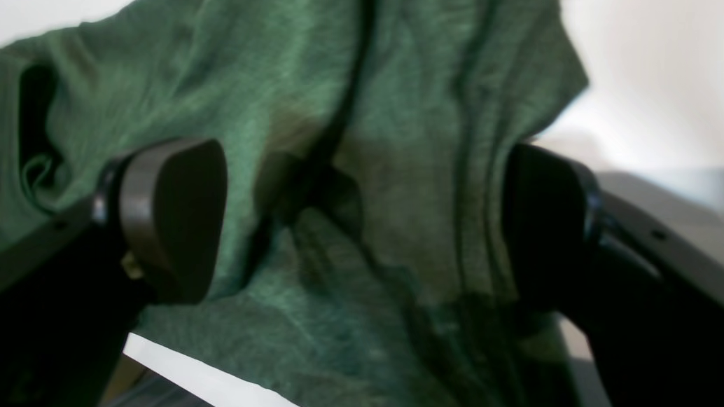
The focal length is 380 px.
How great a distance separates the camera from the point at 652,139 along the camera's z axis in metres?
0.10

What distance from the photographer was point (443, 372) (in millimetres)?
106

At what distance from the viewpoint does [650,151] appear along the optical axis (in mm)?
99

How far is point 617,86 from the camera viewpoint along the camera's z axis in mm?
98

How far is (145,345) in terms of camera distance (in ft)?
0.76

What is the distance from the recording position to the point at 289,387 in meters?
0.13

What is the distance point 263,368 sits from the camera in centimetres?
14.0
